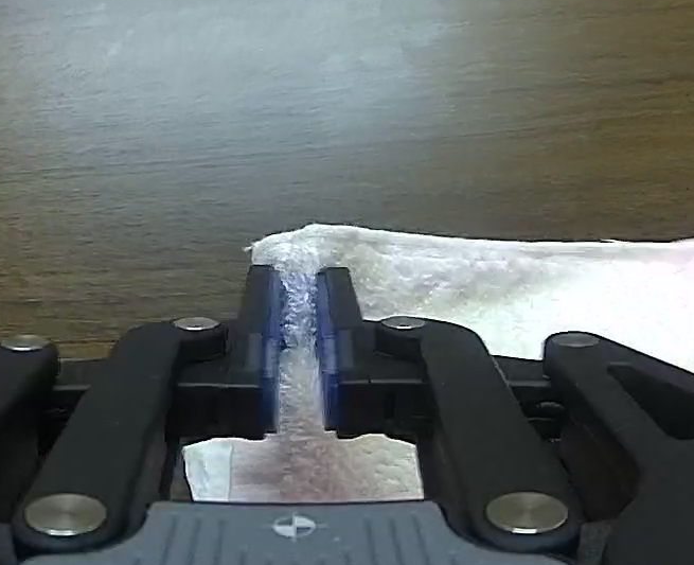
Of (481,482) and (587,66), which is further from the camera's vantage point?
(587,66)

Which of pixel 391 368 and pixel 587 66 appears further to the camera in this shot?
pixel 587 66

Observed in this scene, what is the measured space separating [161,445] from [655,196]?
6.89 inches

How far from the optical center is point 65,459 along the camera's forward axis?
0.073 metres

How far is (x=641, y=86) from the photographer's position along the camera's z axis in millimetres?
225

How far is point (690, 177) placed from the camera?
21.6 cm

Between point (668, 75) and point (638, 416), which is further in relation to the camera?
point (668, 75)

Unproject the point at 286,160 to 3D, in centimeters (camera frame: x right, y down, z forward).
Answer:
(-1.6, -3.3, 21.3)

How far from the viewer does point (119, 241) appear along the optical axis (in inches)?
8.05

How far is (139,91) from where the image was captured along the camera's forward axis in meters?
0.218

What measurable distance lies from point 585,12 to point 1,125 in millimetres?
182

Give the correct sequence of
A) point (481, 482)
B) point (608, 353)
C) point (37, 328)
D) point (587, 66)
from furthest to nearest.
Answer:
point (587, 66) → point (37, 328) → point (608, 353) → point (481, 482)

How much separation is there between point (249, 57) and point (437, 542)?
18.3 centimetres

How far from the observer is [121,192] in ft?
0.684

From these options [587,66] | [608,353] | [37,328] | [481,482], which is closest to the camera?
[481,482]

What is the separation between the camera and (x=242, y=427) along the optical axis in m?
0.101

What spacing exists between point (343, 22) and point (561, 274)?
9.8cm

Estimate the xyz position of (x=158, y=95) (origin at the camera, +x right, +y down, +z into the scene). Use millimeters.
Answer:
(-54, -52, 218)

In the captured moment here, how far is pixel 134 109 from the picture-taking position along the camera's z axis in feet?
0.710

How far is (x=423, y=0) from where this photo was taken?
0.231m

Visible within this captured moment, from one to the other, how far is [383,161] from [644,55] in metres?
0.091

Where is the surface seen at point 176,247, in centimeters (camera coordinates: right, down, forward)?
(-4.4, -0.8, 20.5)
